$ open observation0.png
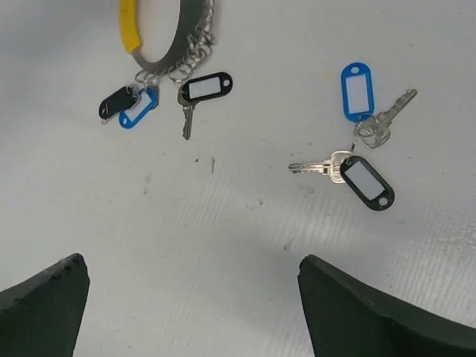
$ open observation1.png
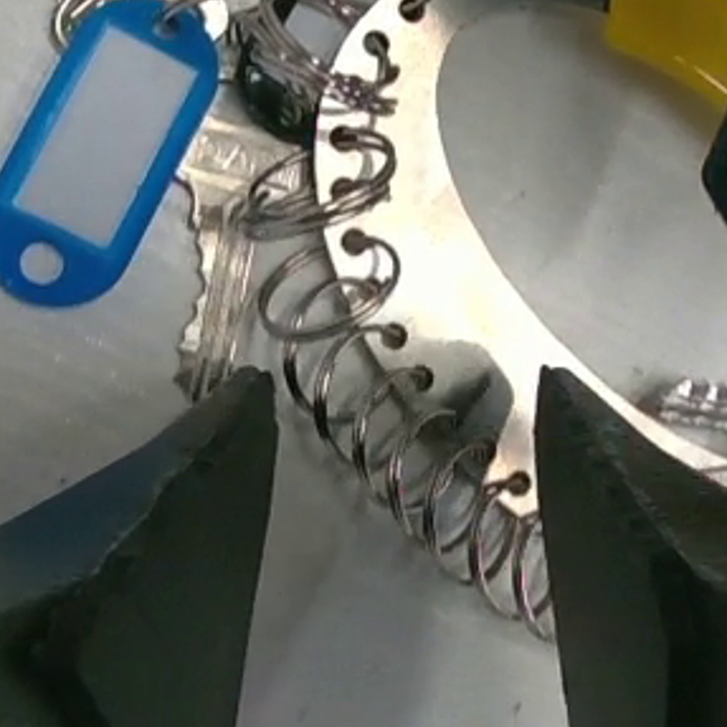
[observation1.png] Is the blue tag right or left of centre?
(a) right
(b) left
b
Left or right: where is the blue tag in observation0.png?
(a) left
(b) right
b
